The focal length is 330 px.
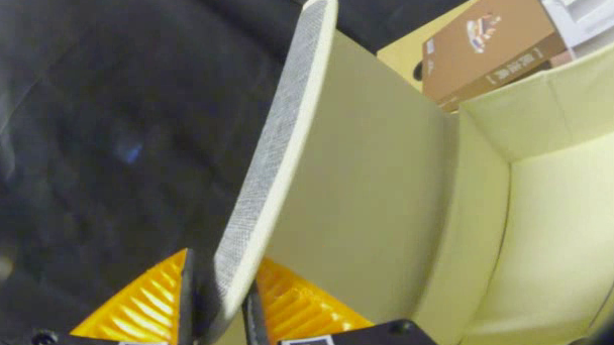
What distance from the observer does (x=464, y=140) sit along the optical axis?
11.06 inches

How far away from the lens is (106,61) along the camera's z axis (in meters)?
0.478

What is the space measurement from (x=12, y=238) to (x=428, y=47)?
2.713 feet

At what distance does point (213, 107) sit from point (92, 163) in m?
0.261

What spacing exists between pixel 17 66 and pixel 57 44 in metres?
0.089

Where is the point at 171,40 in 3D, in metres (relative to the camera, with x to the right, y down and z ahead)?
(-0.261, -0.299, 0.566)

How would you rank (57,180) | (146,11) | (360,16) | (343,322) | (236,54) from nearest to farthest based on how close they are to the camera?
(343,322), (57,180), (146,11), (236,54), (360,16)

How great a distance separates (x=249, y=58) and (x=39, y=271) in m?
0.633

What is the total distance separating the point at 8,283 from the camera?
1.041 feet

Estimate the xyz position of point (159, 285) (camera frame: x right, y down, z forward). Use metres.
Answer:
(-0.050, 0.050, 0.106)

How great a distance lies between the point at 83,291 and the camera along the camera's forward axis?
398 mm

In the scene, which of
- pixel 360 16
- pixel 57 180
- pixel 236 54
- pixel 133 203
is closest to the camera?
pixel 57 180

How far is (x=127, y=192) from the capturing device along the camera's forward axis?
474 mm

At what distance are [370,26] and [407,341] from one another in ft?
3.351

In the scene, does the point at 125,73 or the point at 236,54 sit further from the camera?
the point at 236,54

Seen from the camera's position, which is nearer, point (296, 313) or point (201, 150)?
point (296, 313)

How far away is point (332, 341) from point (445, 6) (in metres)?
0.970

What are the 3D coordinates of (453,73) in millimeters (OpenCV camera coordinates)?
(257, -173, 497)

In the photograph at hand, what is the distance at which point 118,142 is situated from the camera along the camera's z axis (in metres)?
0.475

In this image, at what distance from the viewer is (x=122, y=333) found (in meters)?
0.076

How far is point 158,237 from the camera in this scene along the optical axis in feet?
1.619

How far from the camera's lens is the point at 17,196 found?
0.353 metres

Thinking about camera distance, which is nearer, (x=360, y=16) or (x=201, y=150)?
(x=201, y=150)
